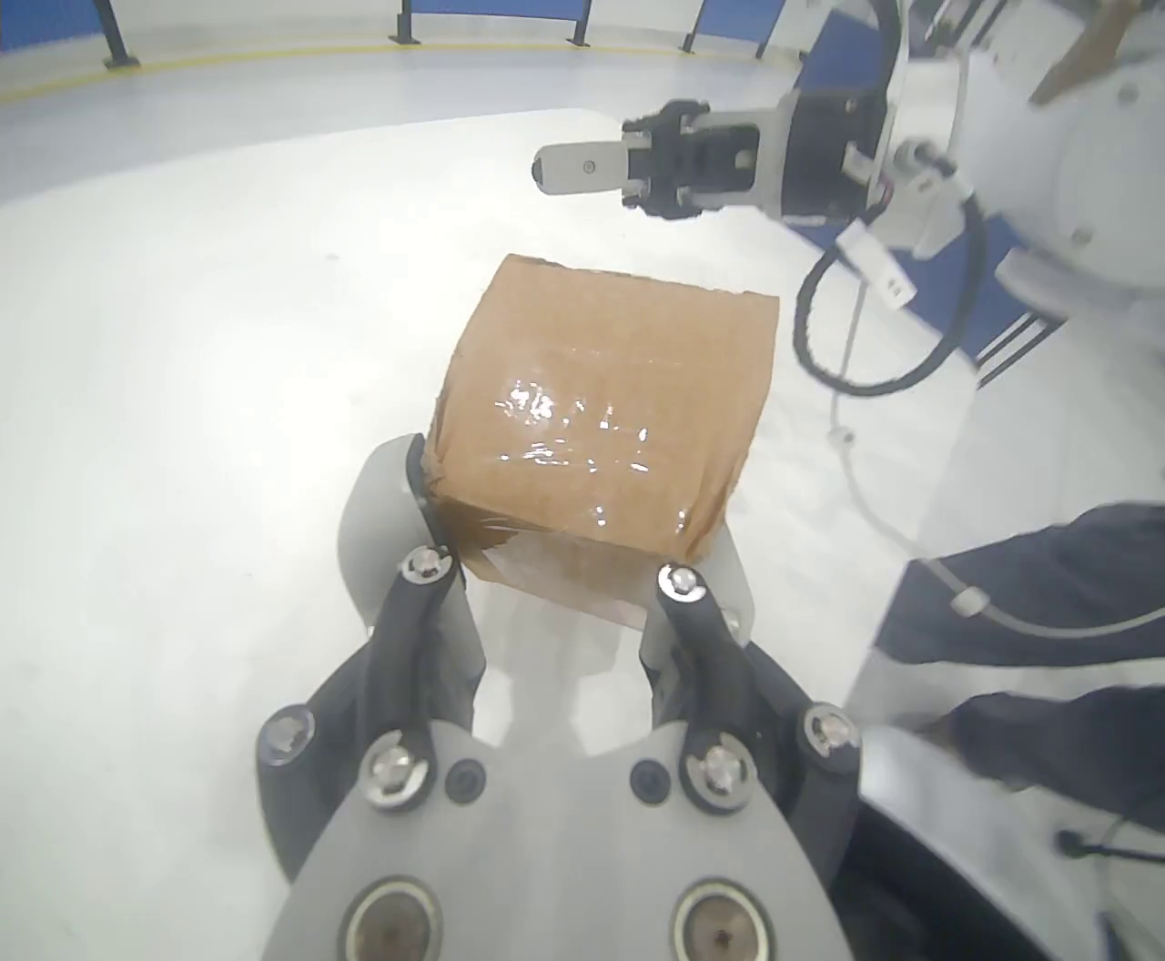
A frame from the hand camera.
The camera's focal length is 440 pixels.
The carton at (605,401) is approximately 7.5 cm in width.
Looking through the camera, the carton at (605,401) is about 10.5 cm away.
